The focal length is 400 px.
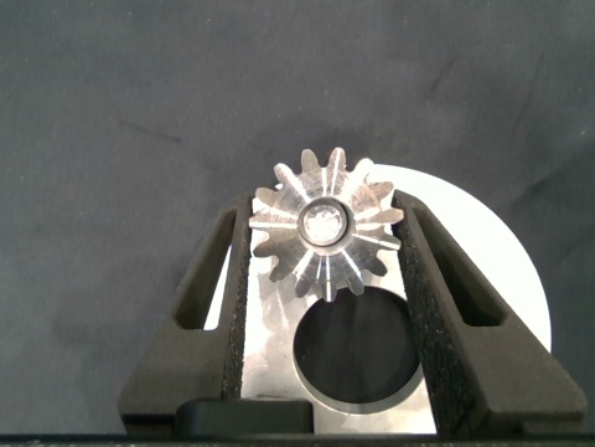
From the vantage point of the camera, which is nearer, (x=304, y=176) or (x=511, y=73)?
(x=304, y=176)

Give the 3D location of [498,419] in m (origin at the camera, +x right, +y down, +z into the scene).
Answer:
(0.031, 0.030, 0.063)

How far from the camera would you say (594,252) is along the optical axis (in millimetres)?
153

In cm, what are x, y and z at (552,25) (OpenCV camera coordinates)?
(9.0, -7.0, 14.5)

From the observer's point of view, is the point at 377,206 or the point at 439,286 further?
the point at 377,206

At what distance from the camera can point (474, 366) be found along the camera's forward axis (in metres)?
0.070

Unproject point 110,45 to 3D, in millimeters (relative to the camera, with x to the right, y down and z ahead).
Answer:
(-71, -67, 149)

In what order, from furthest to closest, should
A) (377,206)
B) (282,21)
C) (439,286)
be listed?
(282,21), (377,206), (439,286)

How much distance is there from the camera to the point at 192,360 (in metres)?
0.070

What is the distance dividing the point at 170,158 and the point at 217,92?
31mm

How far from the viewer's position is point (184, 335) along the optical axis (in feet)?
0.242

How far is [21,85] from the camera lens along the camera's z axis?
0.151 metres

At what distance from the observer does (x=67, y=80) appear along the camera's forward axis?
0.151m

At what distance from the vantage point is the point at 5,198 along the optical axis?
156mm

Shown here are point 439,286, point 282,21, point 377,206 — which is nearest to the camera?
point 439,286

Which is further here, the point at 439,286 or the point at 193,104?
the point at 193,104

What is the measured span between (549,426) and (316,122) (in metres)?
0.115

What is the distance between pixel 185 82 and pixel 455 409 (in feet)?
0.444

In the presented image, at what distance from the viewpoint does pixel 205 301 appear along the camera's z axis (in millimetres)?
88

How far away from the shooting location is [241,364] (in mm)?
86

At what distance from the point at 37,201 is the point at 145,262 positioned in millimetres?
50

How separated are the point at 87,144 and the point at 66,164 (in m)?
0.012

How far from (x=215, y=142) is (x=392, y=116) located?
0.219 ft
